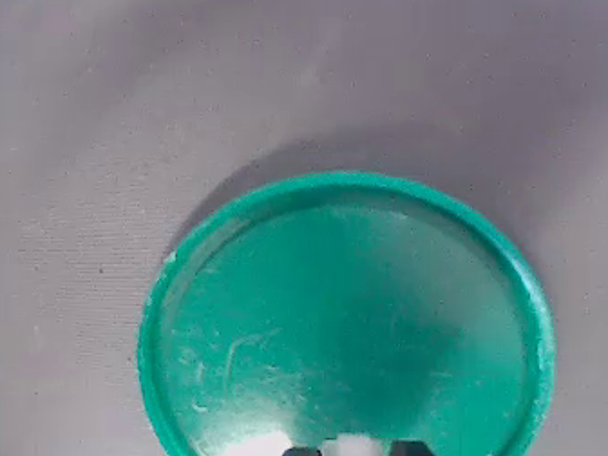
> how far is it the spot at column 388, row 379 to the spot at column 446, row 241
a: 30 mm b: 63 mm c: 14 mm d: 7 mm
a: 30 mm
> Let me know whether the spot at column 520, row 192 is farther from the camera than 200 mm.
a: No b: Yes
a: No
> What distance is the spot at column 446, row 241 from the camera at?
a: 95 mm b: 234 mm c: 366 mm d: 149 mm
a: 95 mm
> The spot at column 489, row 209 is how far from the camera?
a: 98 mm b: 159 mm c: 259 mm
a: 98 mm
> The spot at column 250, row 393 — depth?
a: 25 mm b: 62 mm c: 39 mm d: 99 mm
d: 99 mm
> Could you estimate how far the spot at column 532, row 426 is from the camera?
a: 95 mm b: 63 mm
a: 95 mm
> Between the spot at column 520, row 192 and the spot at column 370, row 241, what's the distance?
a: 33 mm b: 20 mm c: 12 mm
a: 33 mm
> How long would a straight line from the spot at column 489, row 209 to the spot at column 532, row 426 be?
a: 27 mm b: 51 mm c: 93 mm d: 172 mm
b: 51 mm
